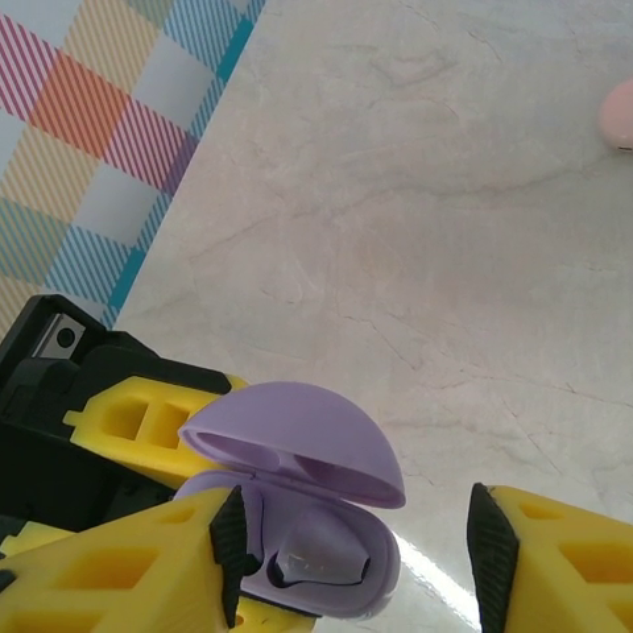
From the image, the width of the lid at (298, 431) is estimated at 0.020 metres.
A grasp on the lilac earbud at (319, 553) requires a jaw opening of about 0.016 metres.
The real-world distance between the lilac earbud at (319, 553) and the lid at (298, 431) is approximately 0.024 metres.
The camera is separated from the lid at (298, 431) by 0.095 metres.
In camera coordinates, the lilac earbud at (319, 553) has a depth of 0.098 metres.
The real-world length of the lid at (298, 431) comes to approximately 0.039 metres.
